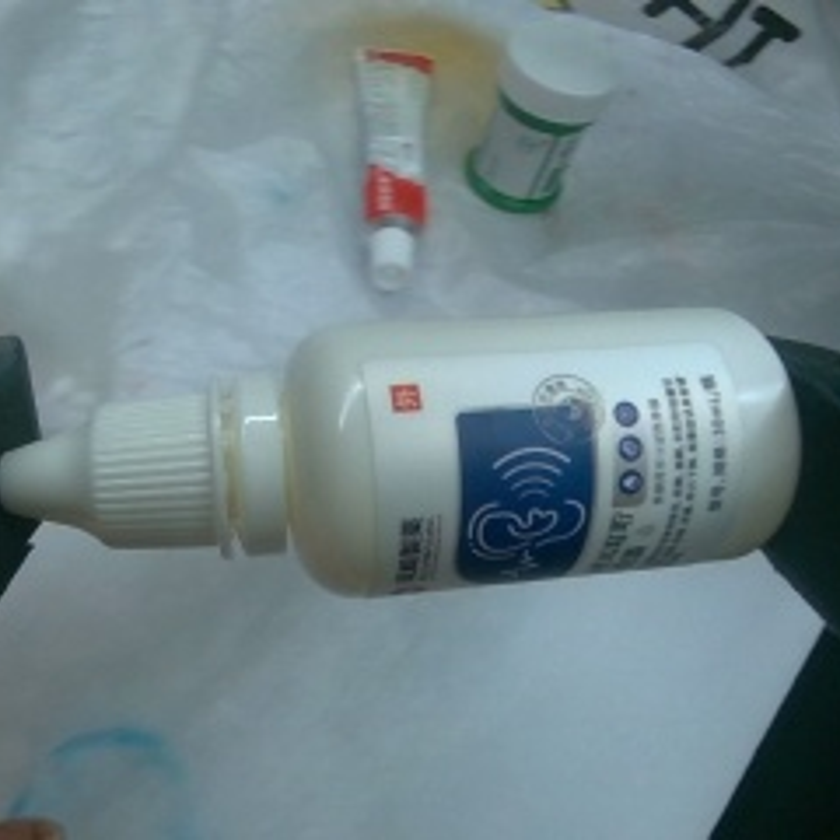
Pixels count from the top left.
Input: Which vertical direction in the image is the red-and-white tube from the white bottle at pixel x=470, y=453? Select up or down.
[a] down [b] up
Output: [b] up
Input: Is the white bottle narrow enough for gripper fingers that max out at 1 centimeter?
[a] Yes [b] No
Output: [b] No
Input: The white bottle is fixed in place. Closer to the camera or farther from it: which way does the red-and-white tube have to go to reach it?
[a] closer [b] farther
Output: [a] closer
